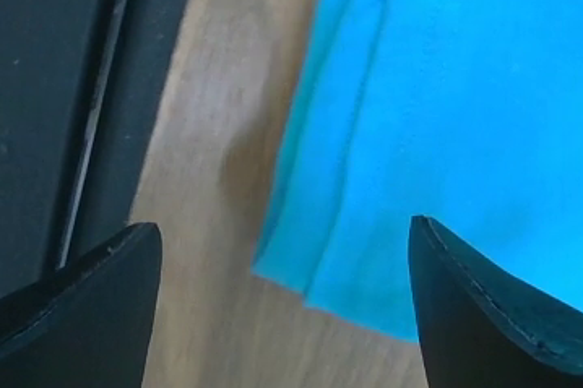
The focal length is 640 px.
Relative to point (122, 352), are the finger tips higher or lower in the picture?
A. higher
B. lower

A

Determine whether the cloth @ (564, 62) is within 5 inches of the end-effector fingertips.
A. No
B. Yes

B

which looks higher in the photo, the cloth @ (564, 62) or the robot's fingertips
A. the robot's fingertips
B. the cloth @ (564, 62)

B

